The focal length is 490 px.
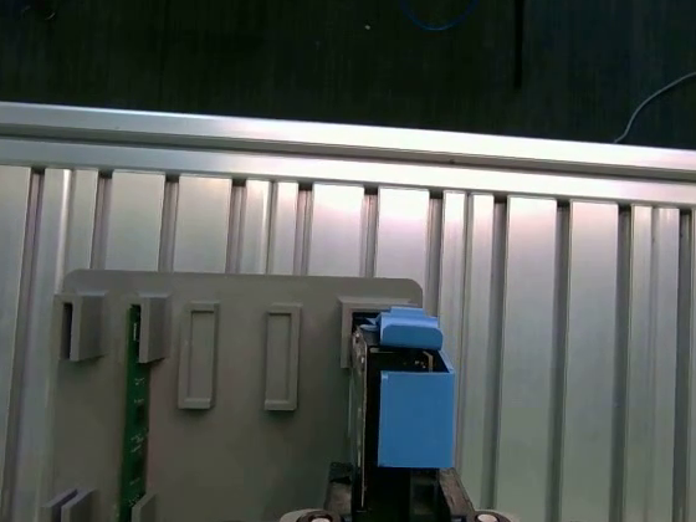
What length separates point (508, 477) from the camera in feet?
0.938

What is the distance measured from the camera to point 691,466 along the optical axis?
0.946ft

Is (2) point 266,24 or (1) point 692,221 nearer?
(1) point 692,221

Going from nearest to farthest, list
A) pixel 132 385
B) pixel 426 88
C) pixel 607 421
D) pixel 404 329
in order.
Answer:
pixel 404 329 < pixel 132 385 < pixel 607 421 < pixel 426 88

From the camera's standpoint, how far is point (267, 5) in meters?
1.154

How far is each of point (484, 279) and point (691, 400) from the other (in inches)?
5.91

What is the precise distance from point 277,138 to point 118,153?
0.093 metres

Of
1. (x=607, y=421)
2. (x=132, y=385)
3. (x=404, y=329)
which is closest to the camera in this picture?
(x=404, y=329)

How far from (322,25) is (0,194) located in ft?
3.315

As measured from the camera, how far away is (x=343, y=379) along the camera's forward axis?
0.909 feet

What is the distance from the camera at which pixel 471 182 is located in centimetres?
29.6

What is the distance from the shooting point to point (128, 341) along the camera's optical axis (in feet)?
0.844

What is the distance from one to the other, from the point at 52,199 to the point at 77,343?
91 mm

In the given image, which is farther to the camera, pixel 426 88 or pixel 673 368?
pixel 426 88

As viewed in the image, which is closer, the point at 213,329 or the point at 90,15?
the point at 213,329

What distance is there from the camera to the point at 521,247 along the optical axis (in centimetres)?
29.5

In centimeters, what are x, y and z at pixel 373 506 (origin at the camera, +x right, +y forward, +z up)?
(0.7, 13.1, -6.7)

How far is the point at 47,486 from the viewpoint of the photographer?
27.0cm

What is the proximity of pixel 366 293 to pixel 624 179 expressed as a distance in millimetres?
176

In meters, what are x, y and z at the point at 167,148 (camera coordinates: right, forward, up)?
(-0.106, 0.293, 0.066)

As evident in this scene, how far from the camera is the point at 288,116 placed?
1.134 metres

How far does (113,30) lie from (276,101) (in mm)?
406

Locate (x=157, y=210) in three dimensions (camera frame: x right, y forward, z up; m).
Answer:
(-0.111, 0.291, 0.029)
